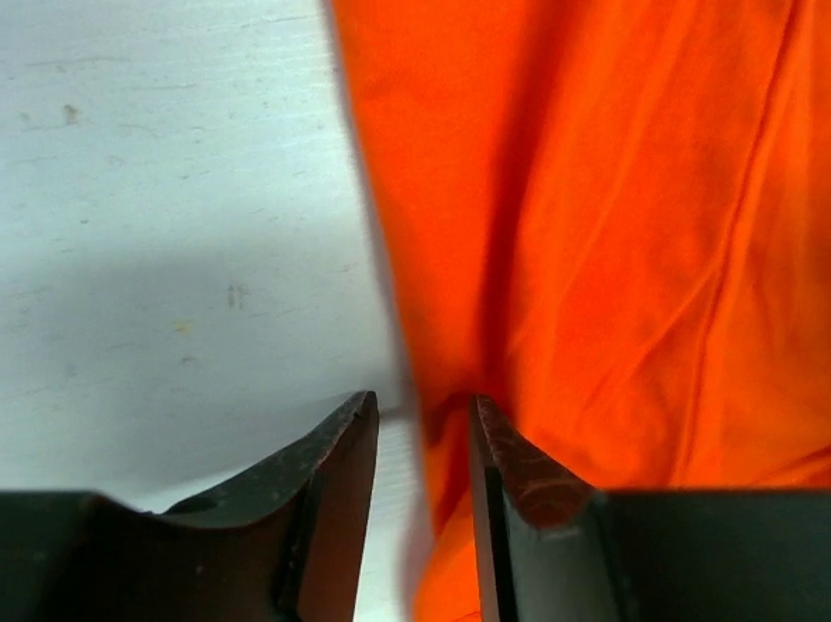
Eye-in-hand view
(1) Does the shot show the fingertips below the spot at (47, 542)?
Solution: no
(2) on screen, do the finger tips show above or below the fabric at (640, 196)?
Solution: below
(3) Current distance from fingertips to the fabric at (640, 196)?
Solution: roughly 7.9 cm
